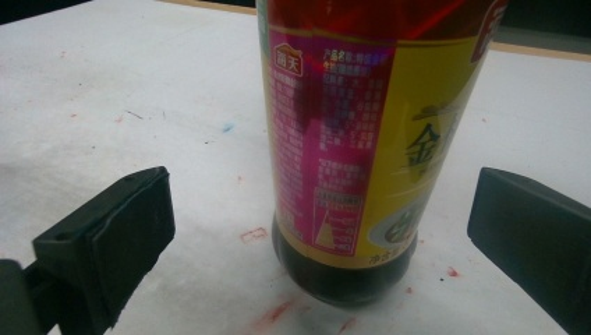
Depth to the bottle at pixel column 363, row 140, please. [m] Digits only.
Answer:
0.076
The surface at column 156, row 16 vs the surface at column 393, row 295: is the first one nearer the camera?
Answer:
no
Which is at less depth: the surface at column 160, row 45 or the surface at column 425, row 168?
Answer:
surface at column 425, row 168
